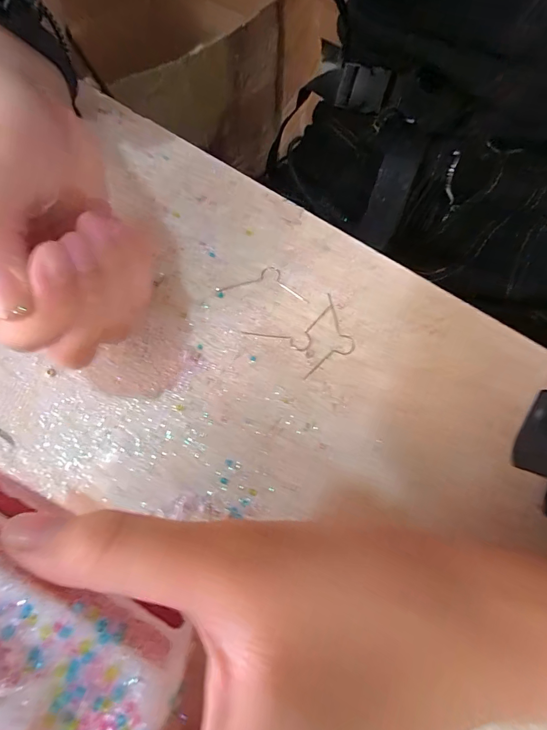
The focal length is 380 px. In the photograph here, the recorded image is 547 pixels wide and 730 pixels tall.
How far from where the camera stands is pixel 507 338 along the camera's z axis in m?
0.162

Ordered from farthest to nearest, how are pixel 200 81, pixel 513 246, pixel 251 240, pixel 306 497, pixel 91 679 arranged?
pixel 200 81 → pixel 513 246 → pixel 251 240 → pixel 306 497 → pixel 91 679

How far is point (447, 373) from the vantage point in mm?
163

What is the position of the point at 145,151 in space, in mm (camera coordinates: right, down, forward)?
(-78, -130, 231)

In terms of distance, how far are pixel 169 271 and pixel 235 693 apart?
17.1cm

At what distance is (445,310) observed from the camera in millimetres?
172

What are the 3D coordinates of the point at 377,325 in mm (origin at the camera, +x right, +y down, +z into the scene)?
(48, -18, 176)

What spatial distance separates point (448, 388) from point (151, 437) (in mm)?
129

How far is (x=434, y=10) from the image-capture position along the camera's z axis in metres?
0.236

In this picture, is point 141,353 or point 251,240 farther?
point 251,240

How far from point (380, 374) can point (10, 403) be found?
0.166 meters

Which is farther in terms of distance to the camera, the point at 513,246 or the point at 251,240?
the point at 513,246

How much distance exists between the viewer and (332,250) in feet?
0.636

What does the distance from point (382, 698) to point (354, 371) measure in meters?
0.113

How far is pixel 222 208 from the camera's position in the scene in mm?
211

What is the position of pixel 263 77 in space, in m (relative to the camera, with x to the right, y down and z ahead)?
(-0.011, -0.332, 0.436)

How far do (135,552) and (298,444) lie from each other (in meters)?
0.083

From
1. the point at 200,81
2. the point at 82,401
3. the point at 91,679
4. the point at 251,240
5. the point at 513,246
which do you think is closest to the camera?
the point at 91,679

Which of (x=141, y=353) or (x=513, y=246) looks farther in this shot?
(x=513, y=246)

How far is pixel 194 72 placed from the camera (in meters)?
0.367

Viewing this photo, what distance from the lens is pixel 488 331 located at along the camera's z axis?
0.541ft

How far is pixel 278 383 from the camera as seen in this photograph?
168 millimetres

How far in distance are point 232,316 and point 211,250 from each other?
41mm
